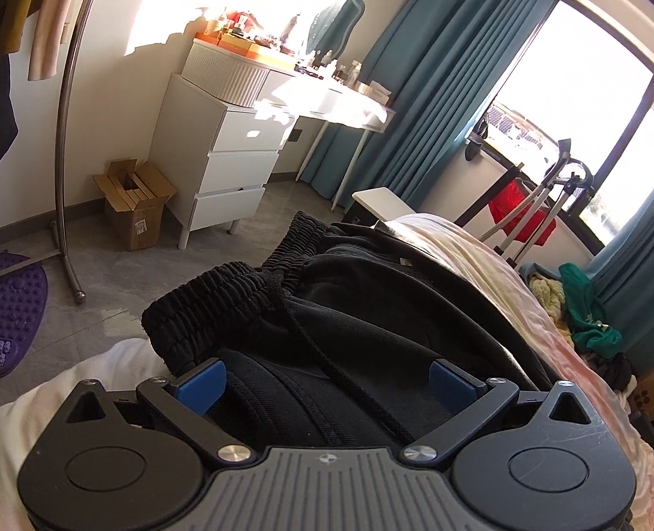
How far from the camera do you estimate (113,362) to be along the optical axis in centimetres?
22.4

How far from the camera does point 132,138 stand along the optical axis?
3.408 feet

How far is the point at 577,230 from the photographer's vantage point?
1495mm

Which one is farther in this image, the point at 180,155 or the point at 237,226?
the point at 237,226

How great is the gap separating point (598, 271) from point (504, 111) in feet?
3.836

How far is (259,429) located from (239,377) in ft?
0.124

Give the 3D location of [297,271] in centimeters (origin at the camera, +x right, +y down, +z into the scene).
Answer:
(-3.2, 0.6, 34.8)

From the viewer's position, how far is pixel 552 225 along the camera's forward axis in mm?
1265

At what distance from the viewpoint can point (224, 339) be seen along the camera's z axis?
0.723 ft

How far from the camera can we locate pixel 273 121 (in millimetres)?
1060

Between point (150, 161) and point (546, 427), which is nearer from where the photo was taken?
point (546, 427)

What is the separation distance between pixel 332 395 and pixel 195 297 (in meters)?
0.121

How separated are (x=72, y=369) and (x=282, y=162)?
1.924 metres

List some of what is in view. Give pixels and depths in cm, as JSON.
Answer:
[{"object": "waistband", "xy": [248, 283], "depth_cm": 24.5}]

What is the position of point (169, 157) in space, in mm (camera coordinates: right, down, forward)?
(-614, -431, 1082)

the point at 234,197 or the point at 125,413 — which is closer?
the point at 125,413

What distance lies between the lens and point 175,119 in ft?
3.308

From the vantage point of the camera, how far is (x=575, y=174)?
3.189 ft
